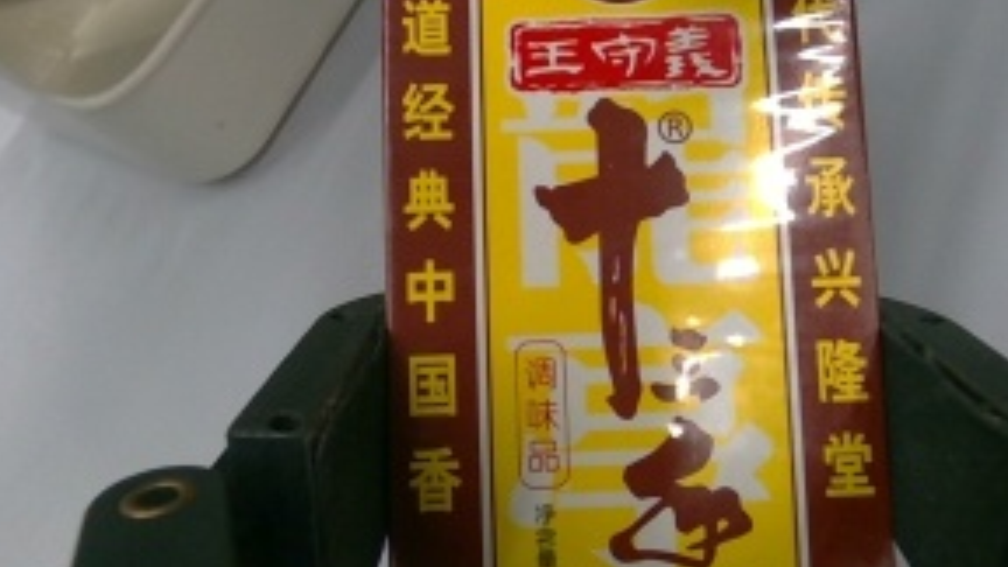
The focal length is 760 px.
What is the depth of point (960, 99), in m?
0.166
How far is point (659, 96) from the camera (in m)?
0.083
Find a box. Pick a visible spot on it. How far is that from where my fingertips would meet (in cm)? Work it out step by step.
Where the fingertips would meet: pixel (610, 355), depth ≈ 11.4 cm
Box: pixel (642, 488), depth ≈ 8.0 cm
Ahead = object depth - fingertip depth = 8.0 - 11.4 = -3.4 cm
Right of the fingertips ≈ 0.0 cm
Down from the fingertips ≈ 1.2 cm
Straight-line distance = √(ahead² + right² + down²) = √((-3.4)² + 0.0² + 1.2²) = 3.6 cm
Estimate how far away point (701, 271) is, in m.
0.081
